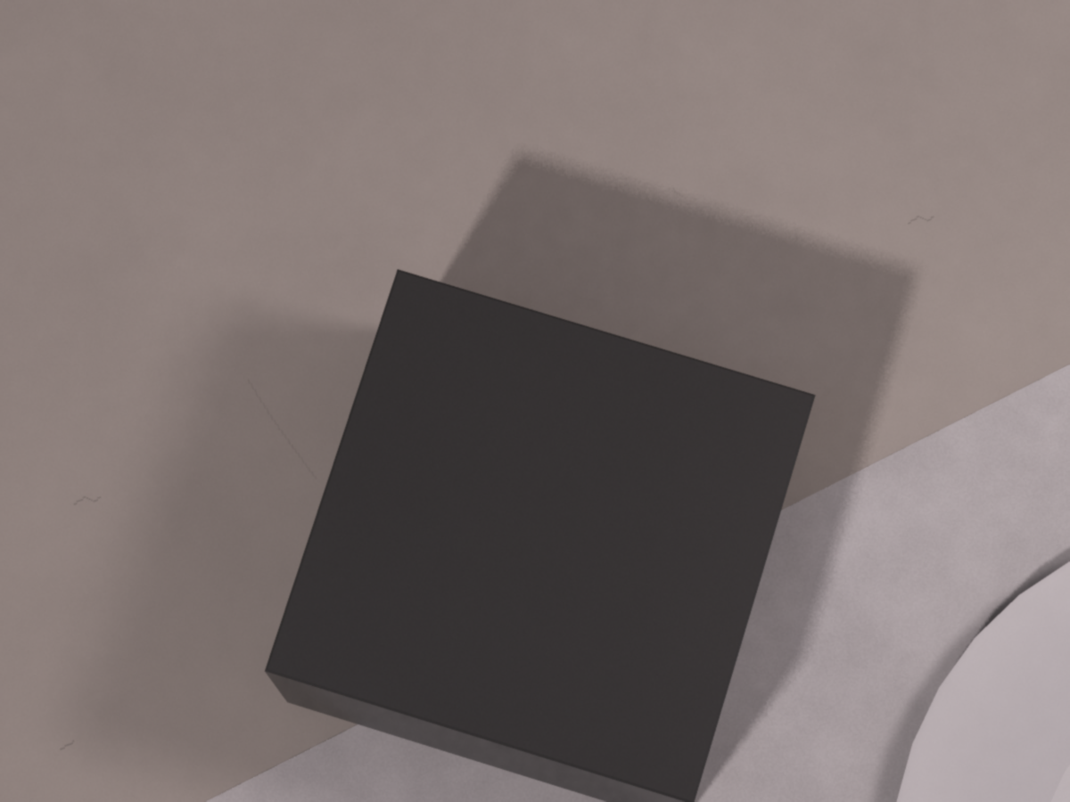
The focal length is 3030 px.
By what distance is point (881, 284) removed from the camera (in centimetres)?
103.9

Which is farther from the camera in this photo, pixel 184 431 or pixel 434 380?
pixel 184 431

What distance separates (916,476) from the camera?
1025mm

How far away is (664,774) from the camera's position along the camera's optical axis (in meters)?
0.918

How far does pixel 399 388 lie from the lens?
0.943m

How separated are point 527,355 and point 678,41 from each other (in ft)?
0.547

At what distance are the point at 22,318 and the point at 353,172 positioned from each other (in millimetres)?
124

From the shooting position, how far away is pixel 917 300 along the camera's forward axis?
103.8 cm

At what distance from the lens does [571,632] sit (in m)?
0.927

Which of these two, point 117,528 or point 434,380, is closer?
point 434,380

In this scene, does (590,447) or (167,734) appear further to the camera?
(167,734)

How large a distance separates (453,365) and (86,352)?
157 millimetres

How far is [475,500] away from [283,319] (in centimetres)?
13.5

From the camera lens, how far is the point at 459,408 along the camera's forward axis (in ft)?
3.089

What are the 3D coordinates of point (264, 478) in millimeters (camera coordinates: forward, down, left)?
(1025, 26, 92)

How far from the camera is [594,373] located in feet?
3.096

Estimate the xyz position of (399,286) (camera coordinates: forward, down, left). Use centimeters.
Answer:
(95.0, -3.6, 4.3)
